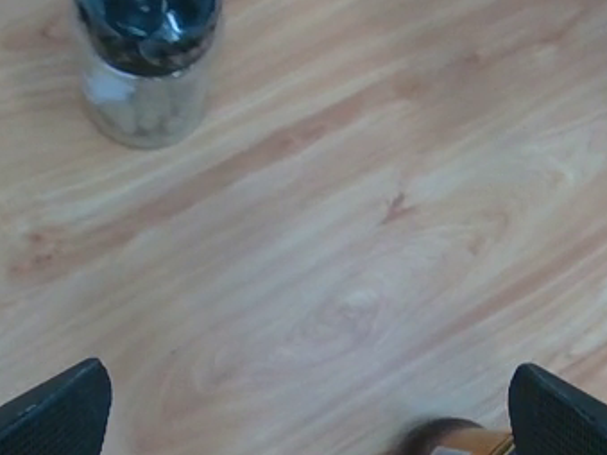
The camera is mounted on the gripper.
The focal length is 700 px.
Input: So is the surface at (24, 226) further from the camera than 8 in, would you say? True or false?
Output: True
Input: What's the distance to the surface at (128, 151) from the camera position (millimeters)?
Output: Approximately 375 mm.
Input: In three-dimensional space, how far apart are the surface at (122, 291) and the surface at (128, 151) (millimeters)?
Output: ~74 mm
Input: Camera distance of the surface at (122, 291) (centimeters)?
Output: Its depth is about 35.9 cm.
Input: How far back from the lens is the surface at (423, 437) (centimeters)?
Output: Roughly 35.9 cm.
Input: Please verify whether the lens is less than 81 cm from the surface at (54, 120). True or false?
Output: True
